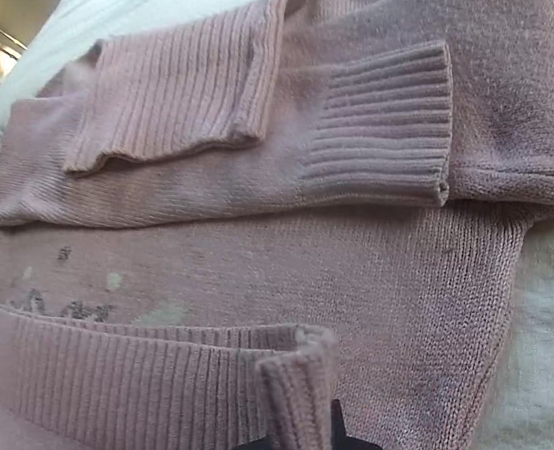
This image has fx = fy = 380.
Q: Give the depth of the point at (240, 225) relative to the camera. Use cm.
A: Approximately 20.5 cm.
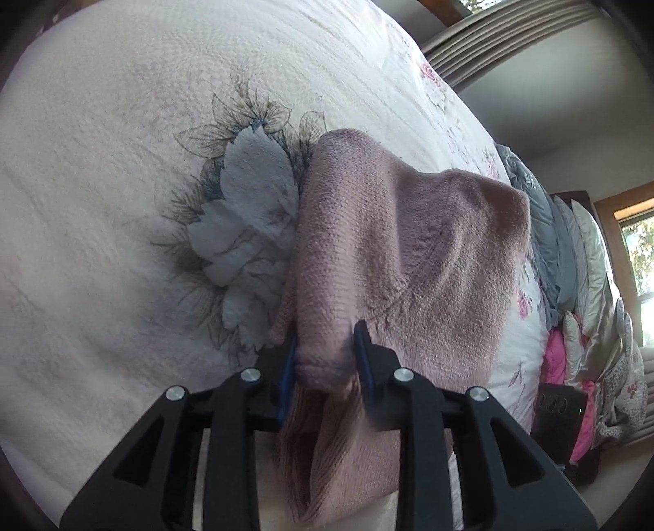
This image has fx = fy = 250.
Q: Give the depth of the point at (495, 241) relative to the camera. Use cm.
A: Approximately 16.5 cm.
